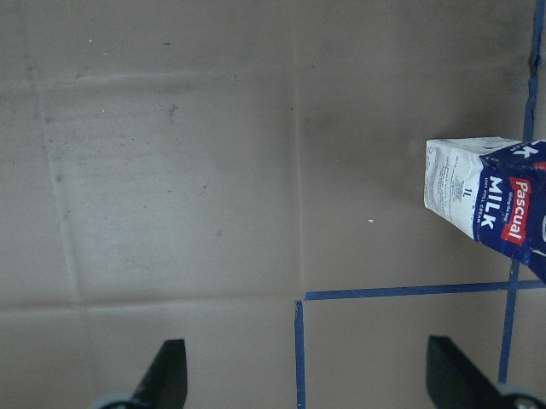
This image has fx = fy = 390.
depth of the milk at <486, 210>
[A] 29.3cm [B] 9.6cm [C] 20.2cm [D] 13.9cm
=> A
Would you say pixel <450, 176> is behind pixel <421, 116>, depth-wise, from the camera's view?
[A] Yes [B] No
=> B
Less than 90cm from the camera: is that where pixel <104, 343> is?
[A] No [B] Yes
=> B
